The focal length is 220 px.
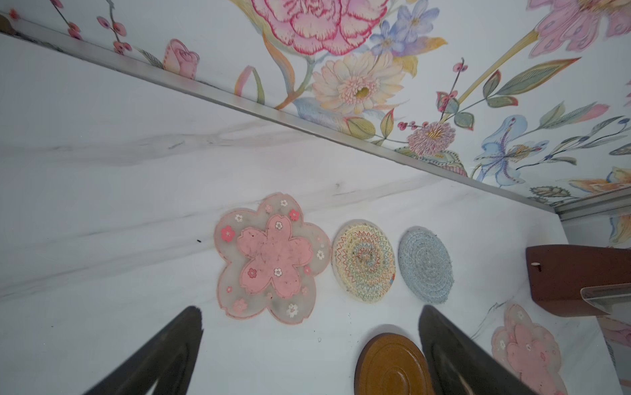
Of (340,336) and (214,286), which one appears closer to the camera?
(214,286)

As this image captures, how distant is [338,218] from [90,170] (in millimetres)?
311

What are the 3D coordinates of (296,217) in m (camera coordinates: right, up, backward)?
(-0.027, -0.026, -0.320)

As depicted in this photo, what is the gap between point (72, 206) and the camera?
23.5 centimetres

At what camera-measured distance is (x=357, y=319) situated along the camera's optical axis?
304 millimetres

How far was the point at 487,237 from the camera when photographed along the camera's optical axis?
17.67 inches

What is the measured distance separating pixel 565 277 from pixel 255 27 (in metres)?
0.63

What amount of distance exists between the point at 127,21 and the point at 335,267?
416 millimetres

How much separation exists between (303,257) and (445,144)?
14.31 inches

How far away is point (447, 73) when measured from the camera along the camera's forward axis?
1.081 feet

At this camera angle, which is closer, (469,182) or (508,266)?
(508,266)

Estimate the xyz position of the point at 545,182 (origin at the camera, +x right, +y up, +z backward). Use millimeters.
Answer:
(537, 34, -538)

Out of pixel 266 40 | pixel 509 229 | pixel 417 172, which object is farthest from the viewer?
pixel 509 229

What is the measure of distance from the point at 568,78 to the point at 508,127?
9.7cm

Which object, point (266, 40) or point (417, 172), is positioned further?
point (417, 172)

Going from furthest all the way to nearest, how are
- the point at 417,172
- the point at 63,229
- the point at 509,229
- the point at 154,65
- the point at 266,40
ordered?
1. the point at 509,229
2. the point at 417,172
3. the point at 154,65
4. the point at 266,40
5. the point at 63,229

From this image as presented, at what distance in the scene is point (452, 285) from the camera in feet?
1.23

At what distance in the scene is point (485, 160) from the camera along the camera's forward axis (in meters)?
0.49

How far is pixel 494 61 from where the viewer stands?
0.31 metres

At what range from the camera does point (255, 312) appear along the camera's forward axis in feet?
0.86

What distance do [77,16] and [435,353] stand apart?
0.50m

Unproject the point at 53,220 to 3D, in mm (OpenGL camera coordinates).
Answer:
(-269, -22, -225)

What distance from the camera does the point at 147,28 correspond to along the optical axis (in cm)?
29.7
